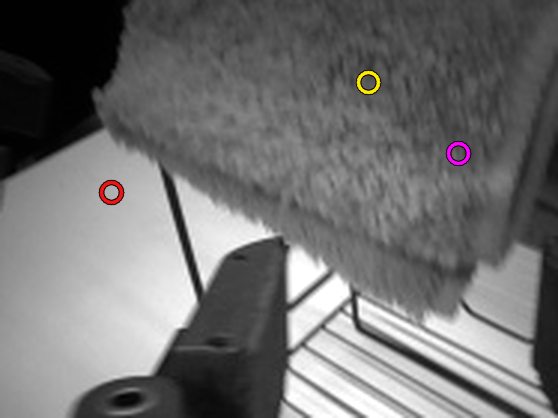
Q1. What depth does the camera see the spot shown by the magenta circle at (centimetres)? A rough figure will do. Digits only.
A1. 12

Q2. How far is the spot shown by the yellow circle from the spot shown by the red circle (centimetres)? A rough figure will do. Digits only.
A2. 49

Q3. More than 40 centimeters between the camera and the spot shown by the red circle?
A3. Yes

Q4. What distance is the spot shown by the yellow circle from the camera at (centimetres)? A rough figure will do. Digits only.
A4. 14

